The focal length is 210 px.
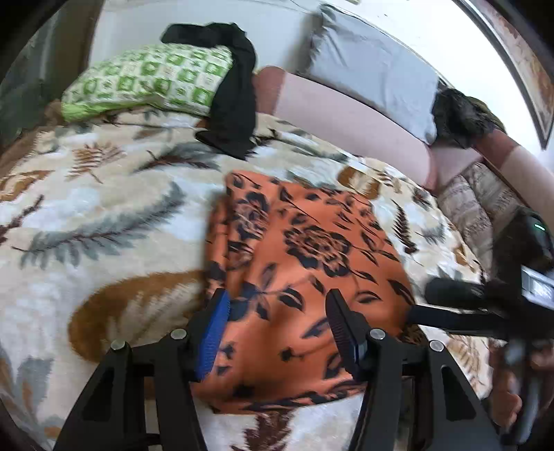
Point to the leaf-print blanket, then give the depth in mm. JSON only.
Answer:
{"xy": [103, 222], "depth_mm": 175}

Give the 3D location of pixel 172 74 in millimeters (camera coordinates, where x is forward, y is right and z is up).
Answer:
(309, -219, 348)

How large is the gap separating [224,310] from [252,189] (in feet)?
0.487

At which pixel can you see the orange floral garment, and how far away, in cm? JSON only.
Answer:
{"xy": [304, 263], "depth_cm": 17.9}

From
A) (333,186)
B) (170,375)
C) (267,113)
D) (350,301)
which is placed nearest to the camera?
(170,375)

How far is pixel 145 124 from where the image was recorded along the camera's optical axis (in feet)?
1.157

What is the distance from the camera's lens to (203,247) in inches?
8.49

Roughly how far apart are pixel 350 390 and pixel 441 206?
0.848 m

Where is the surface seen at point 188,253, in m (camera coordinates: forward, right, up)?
(0.204, -0.089, -0.015)

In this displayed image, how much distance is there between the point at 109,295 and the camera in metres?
0.138

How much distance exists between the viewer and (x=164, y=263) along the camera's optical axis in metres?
0.183

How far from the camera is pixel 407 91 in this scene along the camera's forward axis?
564mm

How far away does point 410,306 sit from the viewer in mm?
180

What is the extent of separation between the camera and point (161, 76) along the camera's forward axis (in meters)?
0.301

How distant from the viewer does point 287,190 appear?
0.251 m

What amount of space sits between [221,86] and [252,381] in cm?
49.5

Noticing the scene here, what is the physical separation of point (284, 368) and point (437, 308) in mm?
163

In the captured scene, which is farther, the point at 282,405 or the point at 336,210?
the point at 336,210

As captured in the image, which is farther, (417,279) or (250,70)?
(250,70)
